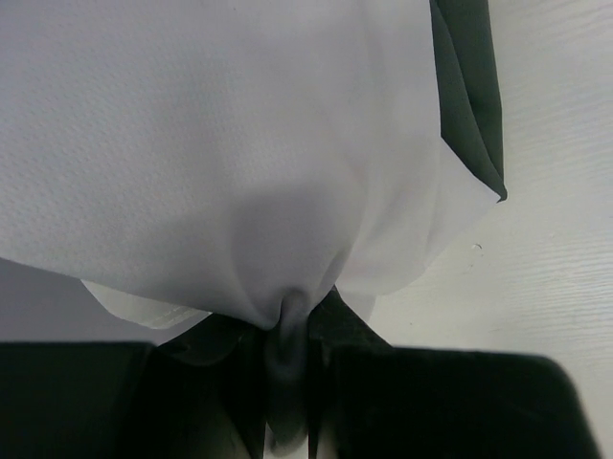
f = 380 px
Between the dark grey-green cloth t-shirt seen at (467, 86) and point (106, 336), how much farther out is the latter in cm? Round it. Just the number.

15

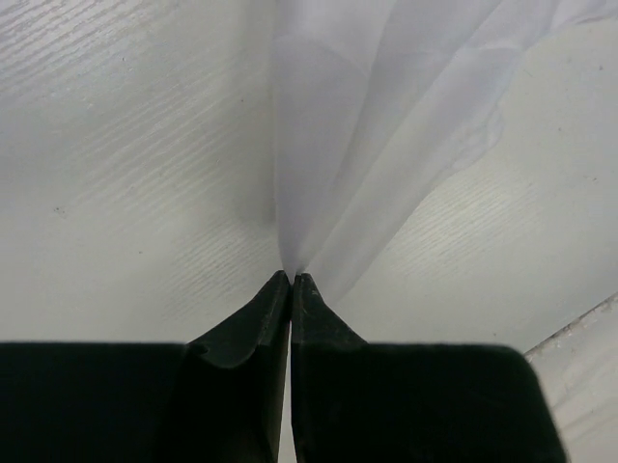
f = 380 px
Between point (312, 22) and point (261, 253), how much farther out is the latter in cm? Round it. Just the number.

4

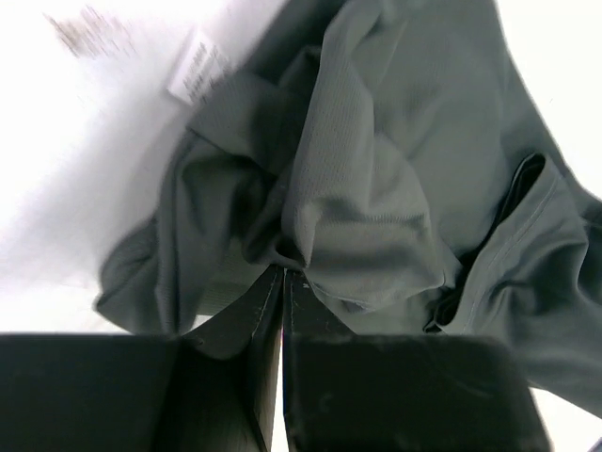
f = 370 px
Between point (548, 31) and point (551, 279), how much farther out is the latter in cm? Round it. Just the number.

5

